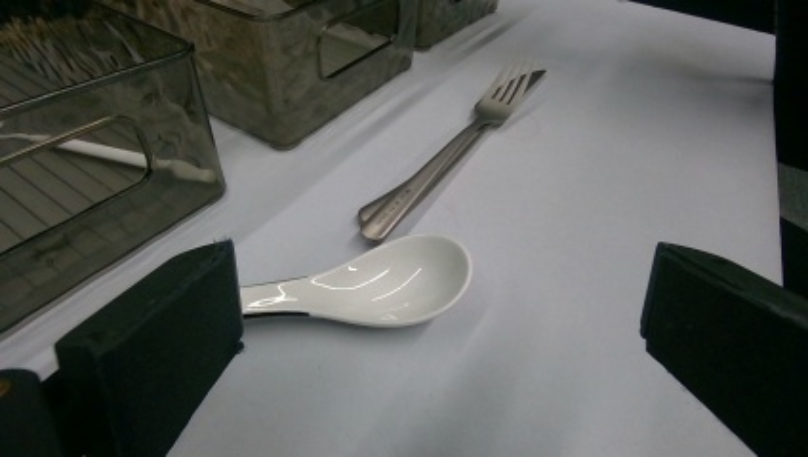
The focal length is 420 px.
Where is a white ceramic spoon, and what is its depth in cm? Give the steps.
Pixel: (376, 282)
Endpoints: (349, 261), (370, 327)
Size in the image = √((370 − 349)² + (327 − 261)²) = 69 px
Actual size ≈ 3.1 cm
Distance from the camera = focal length × actual size / size in the image = 420 × 3.1 / 69 = 18.9 cm
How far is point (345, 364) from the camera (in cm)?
16.2
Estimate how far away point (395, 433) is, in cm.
14.7
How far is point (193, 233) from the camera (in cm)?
20.0
